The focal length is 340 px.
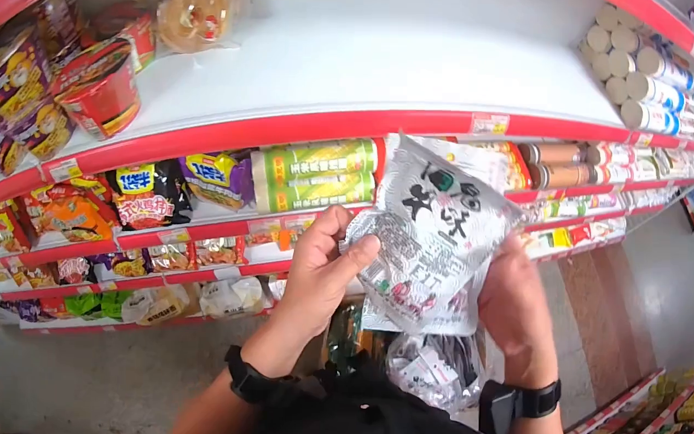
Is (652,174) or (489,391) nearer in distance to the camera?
(489,391)

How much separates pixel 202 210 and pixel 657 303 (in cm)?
230.3

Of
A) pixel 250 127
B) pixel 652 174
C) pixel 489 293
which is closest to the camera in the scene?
pixel 489 293

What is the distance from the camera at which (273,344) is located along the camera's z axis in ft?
0.93

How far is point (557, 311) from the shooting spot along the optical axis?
1.40 metres

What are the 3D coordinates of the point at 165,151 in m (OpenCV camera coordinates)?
(-0.426, -0.155, 0.696)

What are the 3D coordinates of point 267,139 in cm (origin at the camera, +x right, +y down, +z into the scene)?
(-17.7, -17.1, 71.5)

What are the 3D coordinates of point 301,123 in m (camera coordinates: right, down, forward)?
(-0.104, -0.206, 0.725)

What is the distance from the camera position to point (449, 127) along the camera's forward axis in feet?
2.37

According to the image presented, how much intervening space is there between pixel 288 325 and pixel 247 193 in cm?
42.7

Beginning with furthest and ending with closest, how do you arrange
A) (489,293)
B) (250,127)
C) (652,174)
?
(652,174) → (250,127) → (489,293)

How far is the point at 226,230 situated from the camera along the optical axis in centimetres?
70.9

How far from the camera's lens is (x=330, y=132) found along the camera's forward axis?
735mm

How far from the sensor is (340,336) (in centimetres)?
100.1

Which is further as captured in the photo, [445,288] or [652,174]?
[652,174]

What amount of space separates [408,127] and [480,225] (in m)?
0.52

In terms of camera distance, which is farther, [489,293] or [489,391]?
[489,293]

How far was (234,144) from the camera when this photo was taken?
0.70 meters

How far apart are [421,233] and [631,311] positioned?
1.94m

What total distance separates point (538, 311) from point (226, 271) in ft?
3.60

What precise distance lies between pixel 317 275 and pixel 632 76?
2.563ft

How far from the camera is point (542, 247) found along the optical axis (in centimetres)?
141.6

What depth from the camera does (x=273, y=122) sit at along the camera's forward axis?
2.351ft
